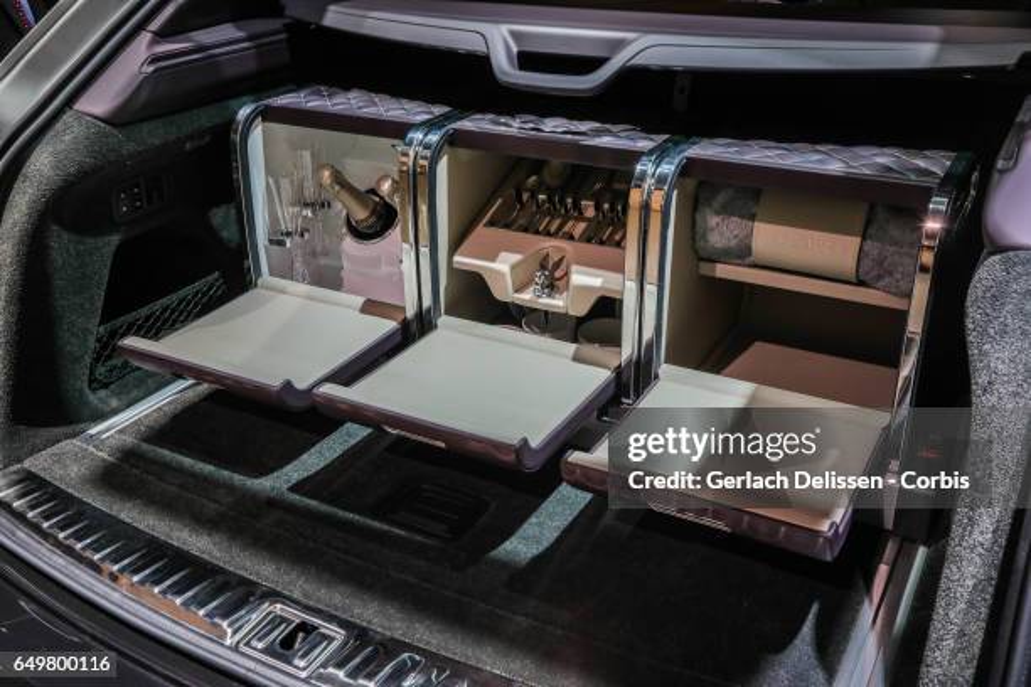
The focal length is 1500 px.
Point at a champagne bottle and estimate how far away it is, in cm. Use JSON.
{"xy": [359, 206], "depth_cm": 240.3}
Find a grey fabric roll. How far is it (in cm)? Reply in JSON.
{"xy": [873, 253], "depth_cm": 205.3}
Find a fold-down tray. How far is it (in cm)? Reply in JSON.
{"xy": [745, 507], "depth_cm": 192.2}
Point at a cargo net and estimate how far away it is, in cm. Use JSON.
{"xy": [150, 327], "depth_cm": 248.6}
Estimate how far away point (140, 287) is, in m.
2.471
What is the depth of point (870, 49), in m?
1.949
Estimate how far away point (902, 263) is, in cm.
203.2
